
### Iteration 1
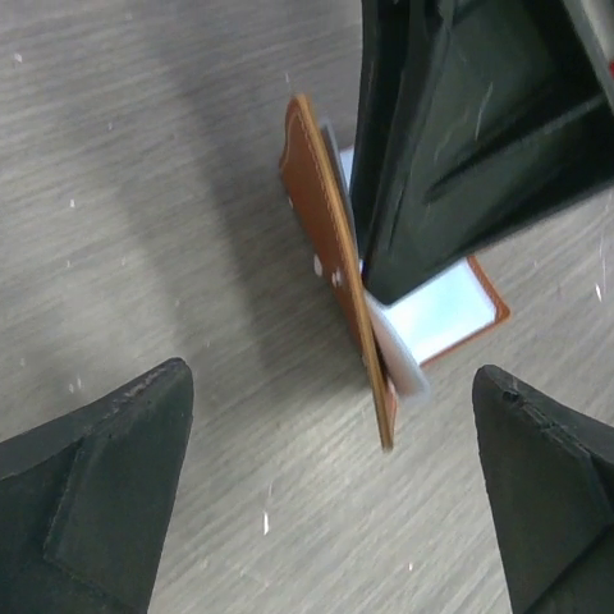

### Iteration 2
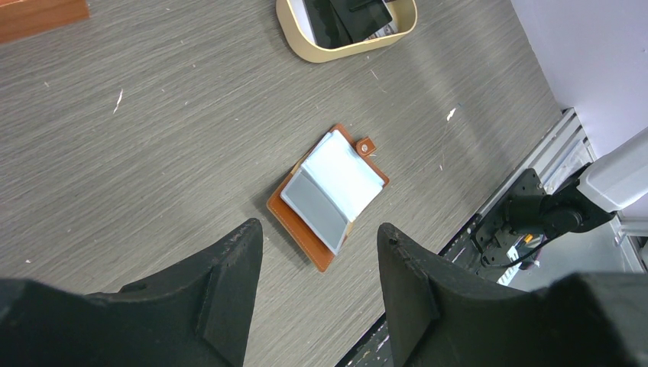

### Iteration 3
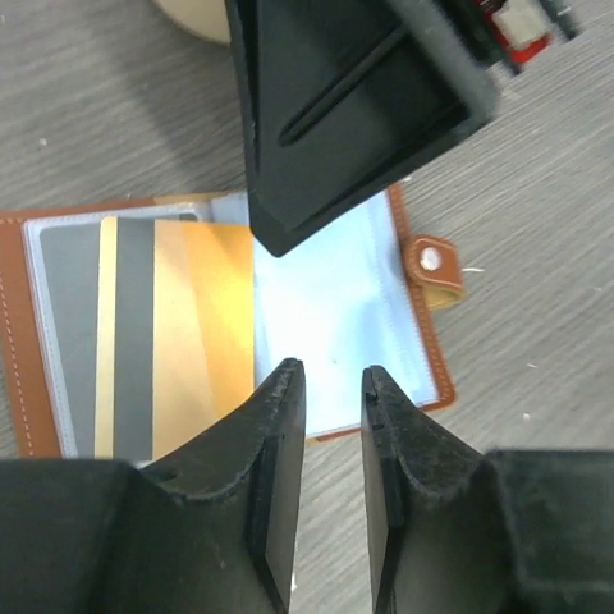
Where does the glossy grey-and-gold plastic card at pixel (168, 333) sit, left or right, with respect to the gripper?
Left.
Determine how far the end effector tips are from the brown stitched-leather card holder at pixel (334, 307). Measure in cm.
7.0 centimetres.
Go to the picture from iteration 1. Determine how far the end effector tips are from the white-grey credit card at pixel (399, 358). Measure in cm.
2.8 centimetres.
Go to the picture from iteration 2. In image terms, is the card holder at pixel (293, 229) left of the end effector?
Yes.
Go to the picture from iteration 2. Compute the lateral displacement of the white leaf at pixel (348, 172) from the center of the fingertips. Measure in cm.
Right by 3.3 centimetres.
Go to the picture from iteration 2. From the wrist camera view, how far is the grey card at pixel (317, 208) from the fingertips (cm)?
22.2 centimetres.
